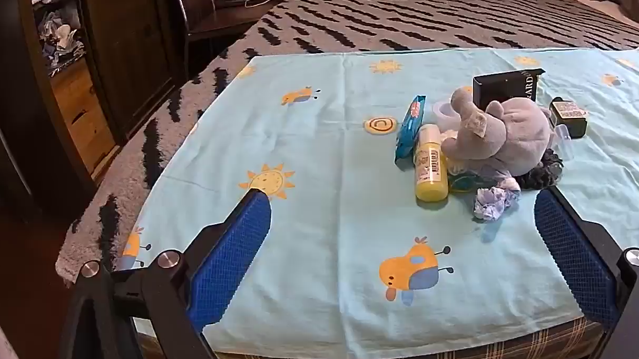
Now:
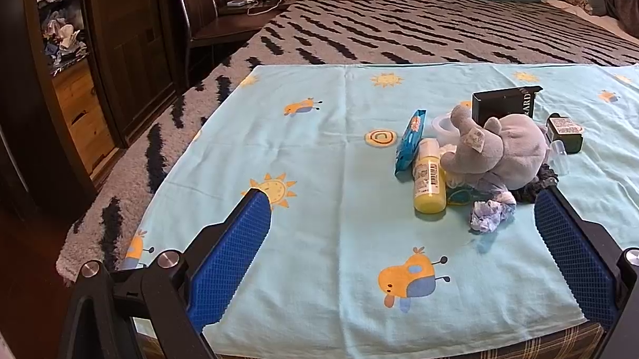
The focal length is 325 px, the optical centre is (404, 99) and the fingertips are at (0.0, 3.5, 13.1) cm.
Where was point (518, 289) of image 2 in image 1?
[525, 278]
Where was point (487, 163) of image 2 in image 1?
[489, 148]
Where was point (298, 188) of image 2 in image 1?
[296, 178]
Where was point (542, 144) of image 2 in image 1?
[546, 128]
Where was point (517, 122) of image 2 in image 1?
[520, 106]
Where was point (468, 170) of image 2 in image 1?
[470, 156]
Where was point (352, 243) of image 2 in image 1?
[352, 234]
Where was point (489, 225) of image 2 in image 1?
[493, 212]
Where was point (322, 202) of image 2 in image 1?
[321, 191]
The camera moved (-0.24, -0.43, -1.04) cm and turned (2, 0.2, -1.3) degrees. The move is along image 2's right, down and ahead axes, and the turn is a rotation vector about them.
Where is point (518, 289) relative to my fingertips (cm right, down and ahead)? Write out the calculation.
Match in image 1: (525, 278)
Lens distortion: too large to triangulate
Depth by eye ~ 22.4 cm
Right of the camera ~ 9.5 cm
Down from the camera ~ 15.8 cm
From the fingertips = (right, down, depth) - fingertips = (9.5, 15.8, 22.4) - (0.0, 3.5, 13.1) = (9.5, 12.3, 9.3) cm
Between the fingers? no
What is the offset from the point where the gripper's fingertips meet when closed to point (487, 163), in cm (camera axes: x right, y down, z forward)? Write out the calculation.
Match in image 1: (489, 148)
Lens distortion: small
With the camera's turn undone = (489, 148) rotated by (-2, -0.2, 1.3) degrees = (487, 162)
Parallax in y = 162 - 163 = -1 px, too small to triangulate
Depth by eye ~ 28.7 cm
Right of the camera ~ 7.5 cm
Down from the camera ~ 5.9 cm
From the fingertips = (right, down, depth) - fingertips = (7.5, 5.9, 28.7) - (0.0, 3.5, 13.1) = (7.5, 2.4, 15.6) cm
Between the fingers? no
